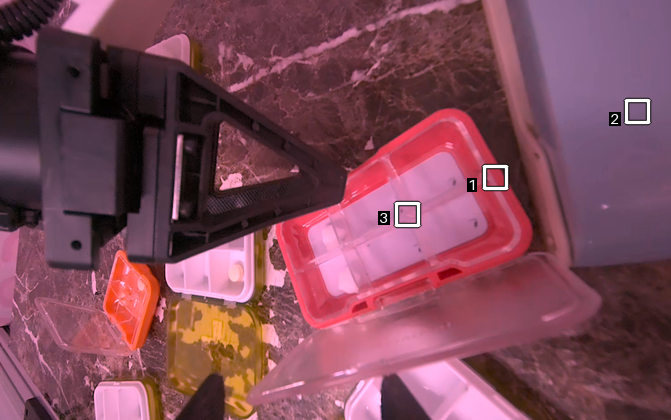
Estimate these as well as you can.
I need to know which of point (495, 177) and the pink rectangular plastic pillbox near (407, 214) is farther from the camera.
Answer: the pink rectangular plastic pillbox near (407, 214)
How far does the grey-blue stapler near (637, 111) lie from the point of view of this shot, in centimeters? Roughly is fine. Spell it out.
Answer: nine centimetres
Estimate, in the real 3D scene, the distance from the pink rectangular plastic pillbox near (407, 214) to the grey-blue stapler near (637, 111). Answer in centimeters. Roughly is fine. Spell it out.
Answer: nine centimetres
